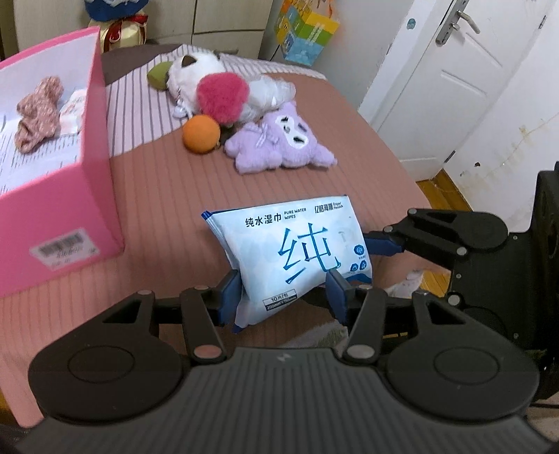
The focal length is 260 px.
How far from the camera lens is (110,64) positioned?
13.40 inches

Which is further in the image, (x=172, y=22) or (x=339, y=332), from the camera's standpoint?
(x=172, y=22)

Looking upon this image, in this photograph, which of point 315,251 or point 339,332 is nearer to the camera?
point 315,251

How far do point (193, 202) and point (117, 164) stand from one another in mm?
102

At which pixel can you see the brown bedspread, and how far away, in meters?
[168, 196], 0.233 meters

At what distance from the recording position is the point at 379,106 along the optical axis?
2.459 ft

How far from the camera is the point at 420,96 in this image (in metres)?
0.762

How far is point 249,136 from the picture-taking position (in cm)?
26.5

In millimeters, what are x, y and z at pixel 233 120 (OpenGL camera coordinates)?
(-52, 103, -266)

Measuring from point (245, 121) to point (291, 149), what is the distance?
7.8 cm

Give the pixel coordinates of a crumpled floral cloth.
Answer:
(37,115)

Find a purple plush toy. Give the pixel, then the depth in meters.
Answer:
[280,147], 0.270 meters

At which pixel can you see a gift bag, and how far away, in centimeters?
(304, 35), 65.4 centimeters

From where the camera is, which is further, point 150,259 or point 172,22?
point 172,22

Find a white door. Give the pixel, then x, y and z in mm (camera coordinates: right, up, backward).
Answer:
(440,77), at (559, 489, -699)

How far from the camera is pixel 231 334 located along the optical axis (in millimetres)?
181

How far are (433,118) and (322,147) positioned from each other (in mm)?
920

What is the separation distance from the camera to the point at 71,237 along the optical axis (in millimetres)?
134

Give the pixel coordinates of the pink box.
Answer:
(98,147)

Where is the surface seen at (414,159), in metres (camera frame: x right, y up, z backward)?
(0.663, 0.284, -1.173)

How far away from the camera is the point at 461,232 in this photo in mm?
152

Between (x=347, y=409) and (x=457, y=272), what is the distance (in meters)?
0.131

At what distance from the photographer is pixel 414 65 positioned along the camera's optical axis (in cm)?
62.3
